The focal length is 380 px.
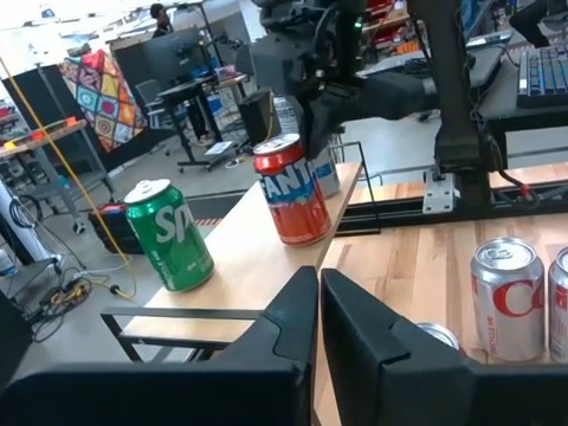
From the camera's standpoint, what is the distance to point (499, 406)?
1.38 inches

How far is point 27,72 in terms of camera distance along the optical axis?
4574 mm

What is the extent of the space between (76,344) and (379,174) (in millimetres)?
2249

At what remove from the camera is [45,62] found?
194.68 inches

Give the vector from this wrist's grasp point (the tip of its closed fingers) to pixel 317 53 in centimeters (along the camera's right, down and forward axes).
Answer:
(1.6, -14.3, 18.6)

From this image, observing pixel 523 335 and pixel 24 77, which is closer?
pixel 523 335

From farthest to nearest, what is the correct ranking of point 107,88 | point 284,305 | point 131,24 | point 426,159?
point 107,88
point 131,24
point 426,159
point 284,305

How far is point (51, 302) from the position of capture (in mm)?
2730

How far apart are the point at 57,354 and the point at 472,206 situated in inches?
93.66

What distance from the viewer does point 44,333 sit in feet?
7.957

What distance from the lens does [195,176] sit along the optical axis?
4317 mm

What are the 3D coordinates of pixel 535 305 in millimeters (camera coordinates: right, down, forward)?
(241, 89, 364)

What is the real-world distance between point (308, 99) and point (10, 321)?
2.606m

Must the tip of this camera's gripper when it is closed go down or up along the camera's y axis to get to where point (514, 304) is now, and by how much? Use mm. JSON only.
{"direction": "down", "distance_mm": 68}

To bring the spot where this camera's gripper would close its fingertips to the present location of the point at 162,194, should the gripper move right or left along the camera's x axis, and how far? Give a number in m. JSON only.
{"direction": "left", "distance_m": 0.138}

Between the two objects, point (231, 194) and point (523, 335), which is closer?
point (523, 335)

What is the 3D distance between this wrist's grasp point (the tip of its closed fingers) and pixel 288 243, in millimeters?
353

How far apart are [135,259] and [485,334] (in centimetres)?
288.9

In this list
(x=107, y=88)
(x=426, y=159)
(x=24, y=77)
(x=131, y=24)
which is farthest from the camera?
(x=107, y=88)

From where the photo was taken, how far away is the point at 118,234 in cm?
300.4

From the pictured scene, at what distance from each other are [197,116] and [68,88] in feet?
6.323

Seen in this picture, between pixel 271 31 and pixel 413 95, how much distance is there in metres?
0.131

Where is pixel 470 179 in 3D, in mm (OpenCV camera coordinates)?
(308, -56, 631)

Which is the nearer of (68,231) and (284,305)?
(284,305)

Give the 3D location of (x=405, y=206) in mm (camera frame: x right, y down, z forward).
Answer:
(231, -12, 729)

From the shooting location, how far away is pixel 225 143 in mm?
4629

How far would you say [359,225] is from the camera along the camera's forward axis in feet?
2.409
